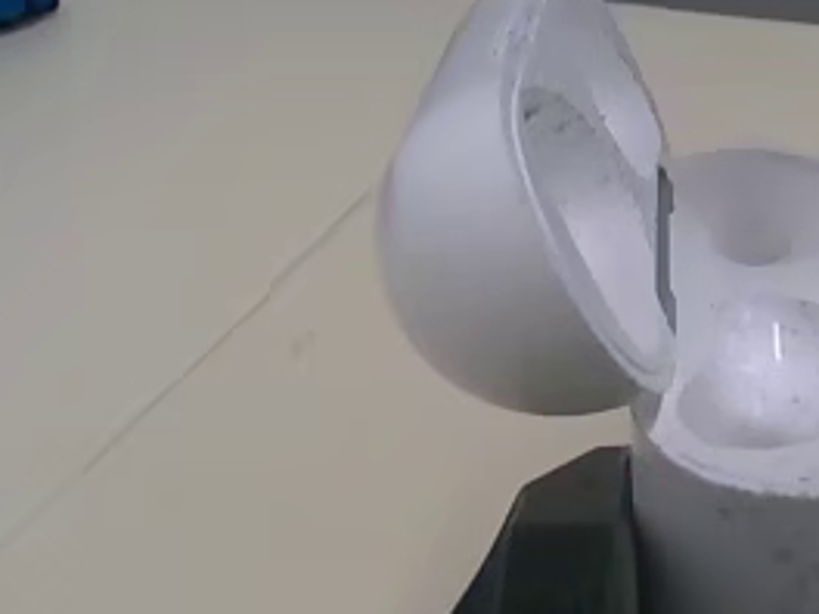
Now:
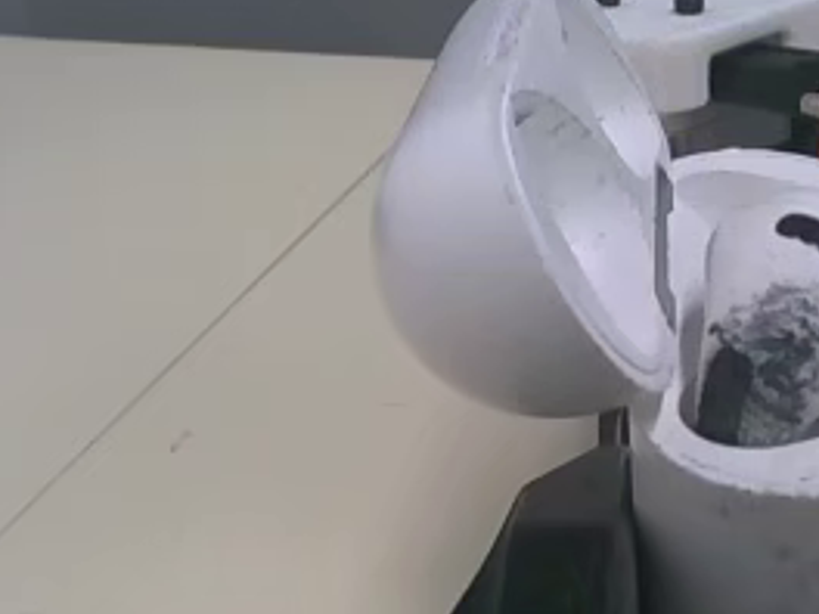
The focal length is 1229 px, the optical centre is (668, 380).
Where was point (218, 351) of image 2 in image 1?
[343, 266]
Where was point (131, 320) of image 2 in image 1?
[255, 231]
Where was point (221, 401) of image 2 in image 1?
[348, 314]
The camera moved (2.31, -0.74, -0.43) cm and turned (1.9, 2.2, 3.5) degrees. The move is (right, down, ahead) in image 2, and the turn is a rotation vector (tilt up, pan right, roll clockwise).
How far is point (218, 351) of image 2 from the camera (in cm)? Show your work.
Same point in image 1: (343, 266)
Lens distortion: small
With the camera's turn undone = (343, 266) rotated by (-1.9, -2.2, -3.5) degrees = (288, 328)
Parallax in x = 288 - 218 = 70 px
Pixels from centre = 288 - 668 = -380 px
Depth = (focal length * move right - pixels from centre * move ahead) / parallax = (1229 * 2.31 - (-380) * (-0.43)) / 70 = (2838.99 - 163.4) / 70 = 2675.59 / 70 = 38.2 cm
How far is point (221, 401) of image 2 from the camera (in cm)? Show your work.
Same point in image 1: (348, 314)
Lens distortion: small
With the camera's turn undone = (348, 314) rotated by (-1.9, -2.2, -3.5) degrees = (295, 376)
Parallax in x = 295 - 221 = 74 px
Pixels from centre = 295 - 668 = -373 px
Depth = (focal length * move right - pixels from centre * move ahead) / parallax = (1229 * 2.31 - (-373) * (-0.43)) / 74 = (2838.99 - 160.39) / 74 = 2678.6 / 74 = 36.2 cm
